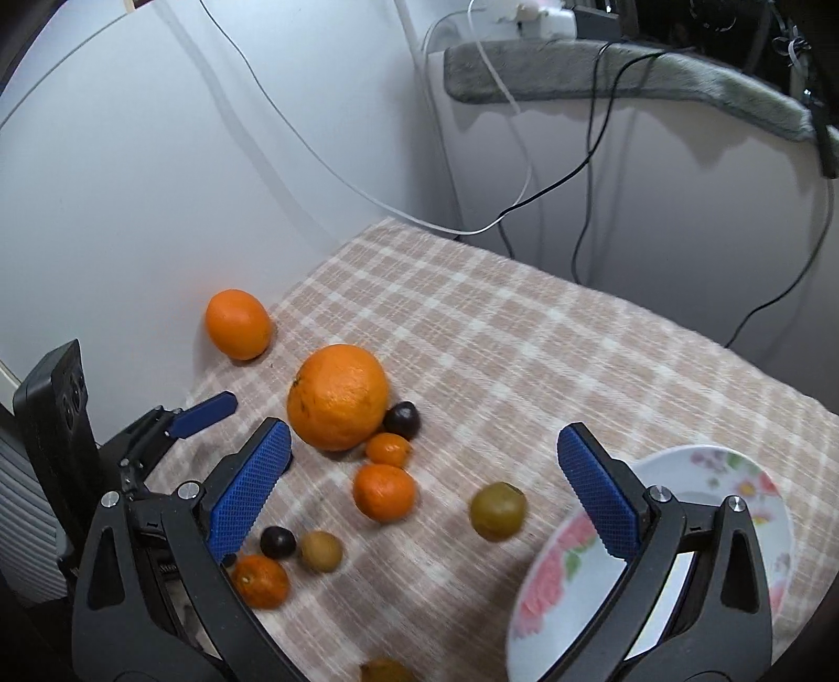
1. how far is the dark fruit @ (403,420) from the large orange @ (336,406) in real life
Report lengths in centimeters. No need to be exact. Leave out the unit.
5
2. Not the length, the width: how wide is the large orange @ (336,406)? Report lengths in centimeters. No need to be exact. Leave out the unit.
6
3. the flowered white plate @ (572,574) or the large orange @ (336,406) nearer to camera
flowered white plate
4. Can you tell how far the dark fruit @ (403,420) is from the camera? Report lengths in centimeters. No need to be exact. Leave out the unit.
20
